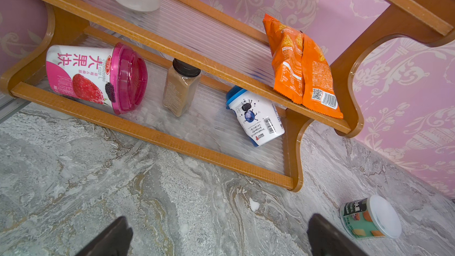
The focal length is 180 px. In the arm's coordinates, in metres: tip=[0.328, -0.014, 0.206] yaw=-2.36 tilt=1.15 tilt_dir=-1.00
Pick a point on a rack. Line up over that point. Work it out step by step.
Rack: at (427, 24)
Where the gripper would land: (157, 248)
Error right in the image ≈ 0.196 m
Error up in the image ≈ 0.172 m
Image right, in the arm's axes = (cos(yaw), sin(yaw)) = (cos(-2.36), sin(-2.36)) = (-0.710, -0.704)
Image up, in the arm's axes = (-sin(yaw), cos(yaw)) = (0.704, -0.710)
Move = error right * image right + error up * image up = 0.196 * (-0.710, -0.704) + 0.172 * (0.704, -0.710) = (-0.018, -0.260) m
New position = tip + move = (0.328, -0.014) + (-0.018, -0.260) = (0.310, -0.274) m
Length of the move = sqrt((-0.018)^2 + (-0.260)^2) = 0.261 m
Already lined up (within 0.02 m)? 0.261 >= 0.02, so no
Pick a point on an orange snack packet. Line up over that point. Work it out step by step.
Orange snack packet: at (285, 38)
Where the gripper would land: (157, 248)
Error right in the image ≈ 0.100 m
Error up in the image ≈ 0.222 m
Image right, in the arm's axes = (cos(yaw), sin(yaw)) = (cos(-2.36), sin(-2.36)) = (-0.710, -0.704)
Image up, in the arm's axes = (-sin(yaw), cos(yaw)) = (0.704, -0.710)
Move = error right * image right + error up * image up = 0.100 * (-0.710, -0.704) + 0.222 * (0.704, -0.710) = (0.085, -0.228) m
New position = tip + move = (0.328, -0.014) + (0.085, -0.228) = (0.413, -0.242) m
Length of the move = sqrt(0.085^2 + (-0.228)^2) = 0.243 m
Already lined up (within 0.02 m)? 0.243 >= 0.02, so no
